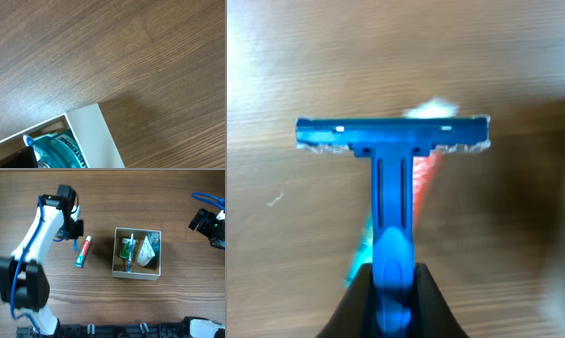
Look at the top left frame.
How far in the gripper's pointing direction does the mouthwash bottle seen at column 59, row 157 lie beyond the fingertips? Tell me briefly.
Around 10.7cm forward.
What lateral offset do the fingertips have to make up to be aligned with the mouthwash bottle seen at column 59, row 157? Tell me briefly.
9.4cm left, approximately.
wrist view, fingers at the mouthwash bottle seen at column 59, row 157, up or down? Answer in a sentence.
Nudge it down.
